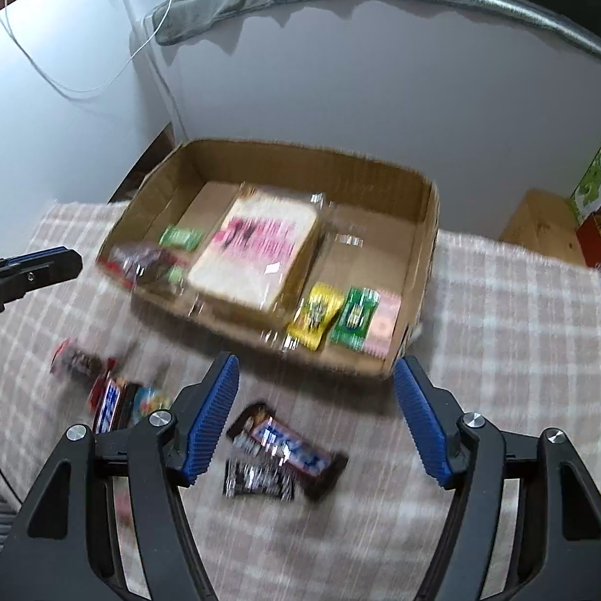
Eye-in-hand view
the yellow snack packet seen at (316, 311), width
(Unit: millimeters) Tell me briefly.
Around 27 millimetres, I'd say.
